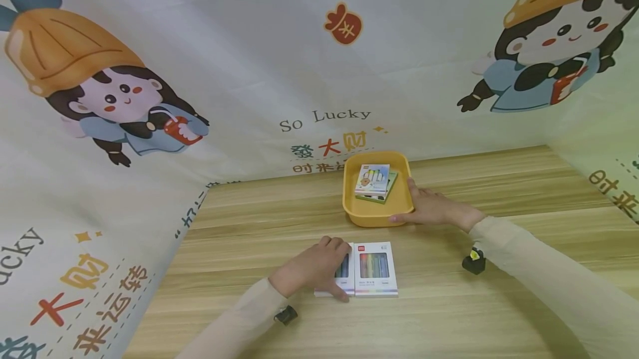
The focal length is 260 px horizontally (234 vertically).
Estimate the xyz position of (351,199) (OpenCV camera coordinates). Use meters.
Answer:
(0.064, 0.062, 0.670)

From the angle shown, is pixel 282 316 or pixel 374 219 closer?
pixel 282 316

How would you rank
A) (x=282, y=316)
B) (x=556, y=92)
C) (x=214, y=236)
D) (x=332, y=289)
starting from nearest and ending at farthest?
1. (x=282, y=316)
2. (x=332, y=289)
3. (x=556, y=92)
4. (x=214, y=236)

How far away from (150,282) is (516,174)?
3.042 feet

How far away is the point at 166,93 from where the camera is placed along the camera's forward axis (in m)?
0.543

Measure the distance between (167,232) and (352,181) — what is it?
1.653 feet

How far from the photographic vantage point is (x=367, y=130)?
25.19 inches

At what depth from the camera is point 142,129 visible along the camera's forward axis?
1.858 feet

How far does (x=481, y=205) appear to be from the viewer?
0.591 m

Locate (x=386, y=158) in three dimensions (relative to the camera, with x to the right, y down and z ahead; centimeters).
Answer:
(16.2, -6.0, 70.3)

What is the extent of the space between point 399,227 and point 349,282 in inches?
6.94

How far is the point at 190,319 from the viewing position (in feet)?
1.677

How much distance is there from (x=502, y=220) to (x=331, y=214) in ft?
1.218

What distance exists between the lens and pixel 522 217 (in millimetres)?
545

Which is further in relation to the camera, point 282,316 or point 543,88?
point 543,88

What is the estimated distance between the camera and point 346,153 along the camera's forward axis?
706 millimetres

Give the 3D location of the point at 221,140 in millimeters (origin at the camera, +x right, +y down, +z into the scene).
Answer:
(-268, -107, 656)

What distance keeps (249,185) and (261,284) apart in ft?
1.547

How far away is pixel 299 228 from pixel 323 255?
184mm

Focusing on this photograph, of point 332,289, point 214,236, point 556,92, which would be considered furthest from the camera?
point 214,236

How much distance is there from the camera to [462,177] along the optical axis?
0.668m

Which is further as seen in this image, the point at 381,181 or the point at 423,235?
the point at 381,181

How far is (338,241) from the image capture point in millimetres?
530
